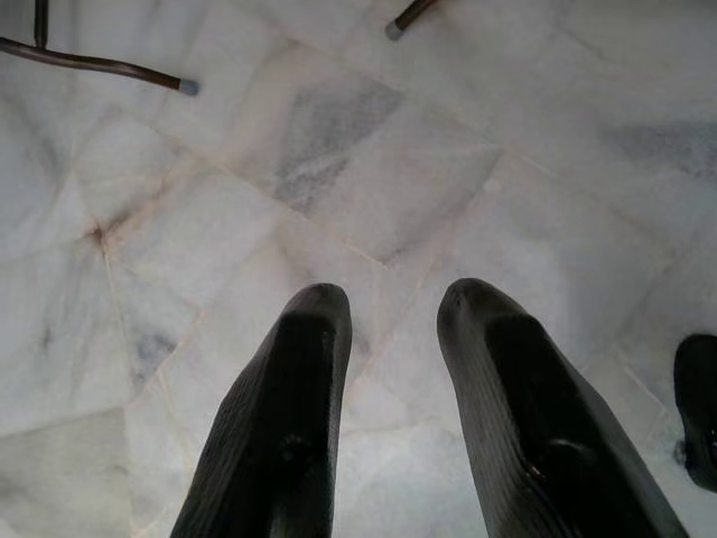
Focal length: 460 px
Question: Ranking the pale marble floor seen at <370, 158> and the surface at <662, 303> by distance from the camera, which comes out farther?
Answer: That's the pale marble floor seen at <370, 158>.

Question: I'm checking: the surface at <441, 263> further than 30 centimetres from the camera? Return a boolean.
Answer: True

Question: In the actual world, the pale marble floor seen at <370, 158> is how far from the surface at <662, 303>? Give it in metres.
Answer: I'd say 0.473 metres.

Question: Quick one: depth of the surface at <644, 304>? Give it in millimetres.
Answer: Somewhere near 631 millimetres.

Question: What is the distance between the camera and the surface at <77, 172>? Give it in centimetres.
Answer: The surface at <77, 172> sits about 87.6 centimetres away.

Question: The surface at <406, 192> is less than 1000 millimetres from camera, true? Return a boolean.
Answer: True

